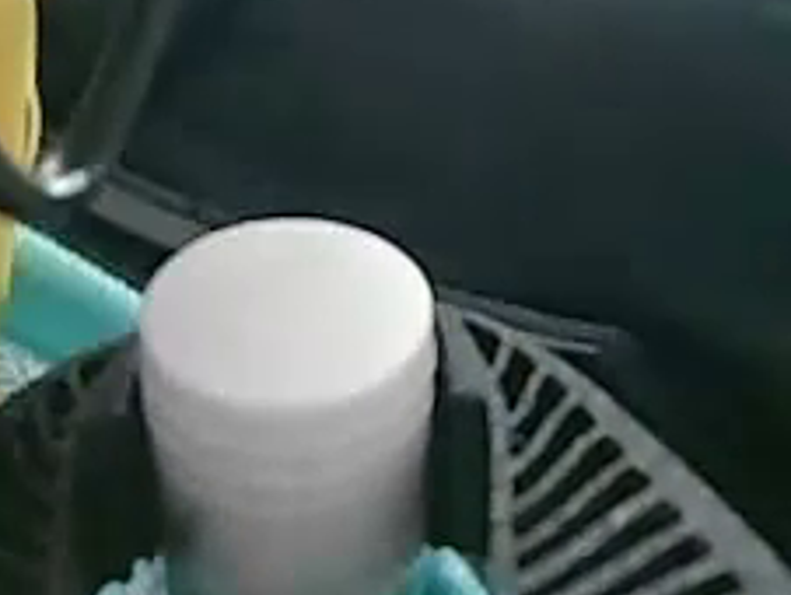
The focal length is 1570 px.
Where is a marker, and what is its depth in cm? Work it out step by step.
Pixel: (292, 365)
Edge pixels: (169, 582), (418, 582)
Size in pixels = 418 - 169 = 249 px
Real size ≈ 2.0 cm
Distance from the camera = focal length × real size / size in pixels = 1570 × 2.0 / 249 = 12.6 cm
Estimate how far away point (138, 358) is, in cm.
12.3
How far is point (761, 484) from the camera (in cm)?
62.7
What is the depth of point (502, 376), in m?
0.120
